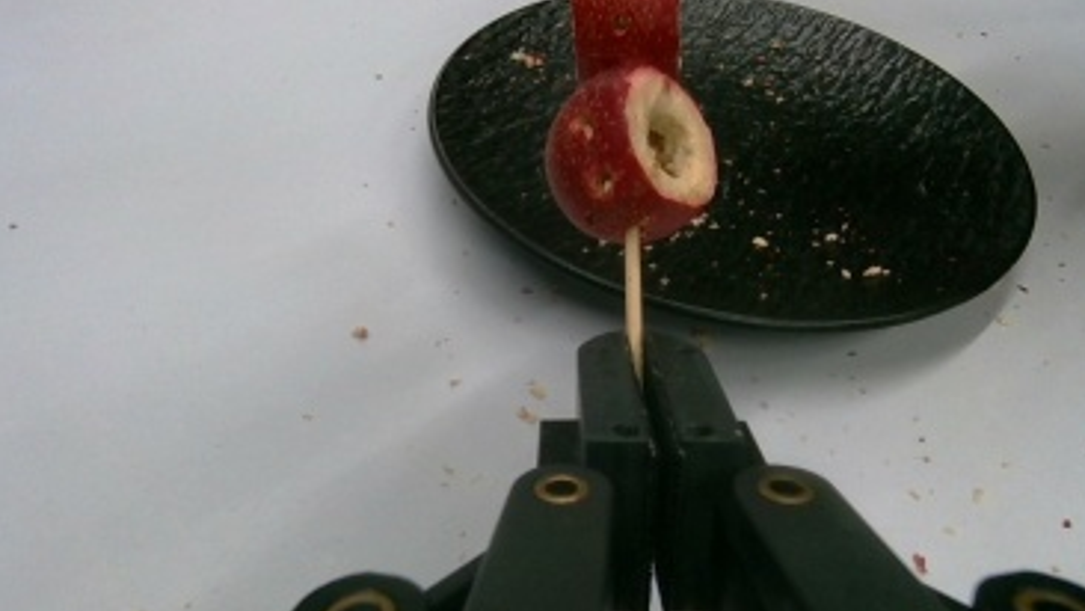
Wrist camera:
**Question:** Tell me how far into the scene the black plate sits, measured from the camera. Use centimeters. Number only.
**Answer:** 20.9

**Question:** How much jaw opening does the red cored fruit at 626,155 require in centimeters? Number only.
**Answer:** 2.4

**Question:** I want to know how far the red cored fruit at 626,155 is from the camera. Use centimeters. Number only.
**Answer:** 8.5

